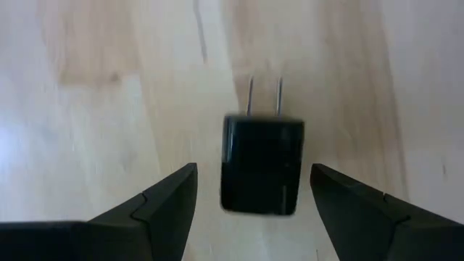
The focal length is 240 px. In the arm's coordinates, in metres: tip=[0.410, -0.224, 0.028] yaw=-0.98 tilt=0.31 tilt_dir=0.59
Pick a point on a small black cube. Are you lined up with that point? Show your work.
Small black cube: pixel (262, 172)
Where the gripper would land: (255, 169)
Error right in the image ~ 0.001 m
Error up in the image ~ 0.000 m
Image right, in the arm's axes = (cos(yaw), sin(yaw)) = (cos(-0.98), sin(-0.98)) = (0.557, -0.830)
Image up, in the arm's axes = (-sin(yaw), cos(yaw)) = (0.830, 0.557)
Move = error right * image right + error up * image up = 0.001 * (0.557, -0.830) + 0.000 * (0.830, 0.557) = (0.001, -0.001) m
New position = tip + move = (0.410, -0.224) + (0.001, -0.001) = (0.411, -0.225) m
Length of the move = sqrt(0.001**2 + (-0.001)**2) = 0.001 m
Lined up (within 0.02 m)? 0.001 < 0.02, so yes
